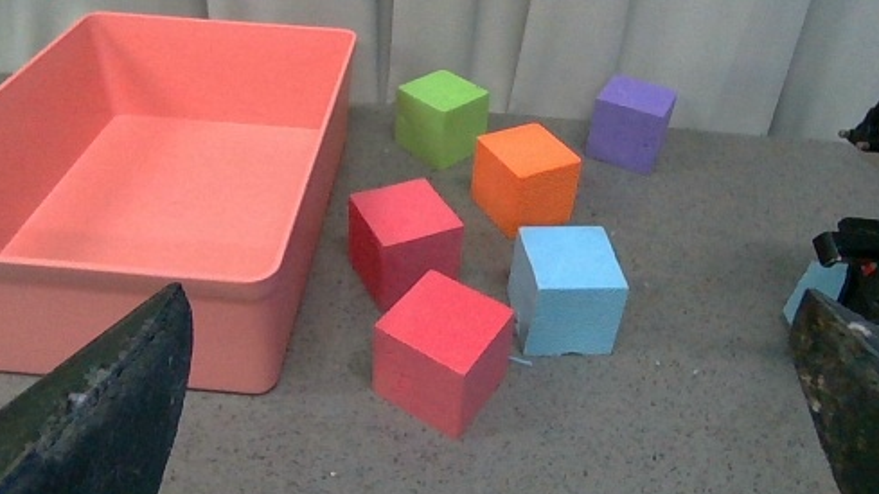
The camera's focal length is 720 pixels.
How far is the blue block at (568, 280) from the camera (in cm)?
46.7
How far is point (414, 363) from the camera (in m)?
0.39
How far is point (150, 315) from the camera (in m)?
0.09
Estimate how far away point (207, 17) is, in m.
0.73
